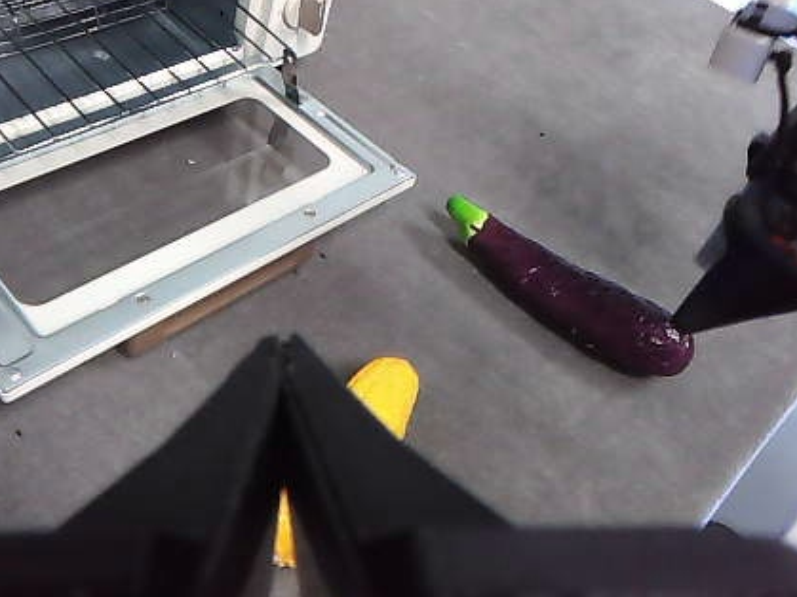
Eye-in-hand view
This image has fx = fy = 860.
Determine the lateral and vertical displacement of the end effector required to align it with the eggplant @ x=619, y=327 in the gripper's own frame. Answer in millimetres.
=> 200 millimetres right, 186 millimetres down
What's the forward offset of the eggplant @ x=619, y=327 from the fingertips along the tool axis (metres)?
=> 0.350 metres
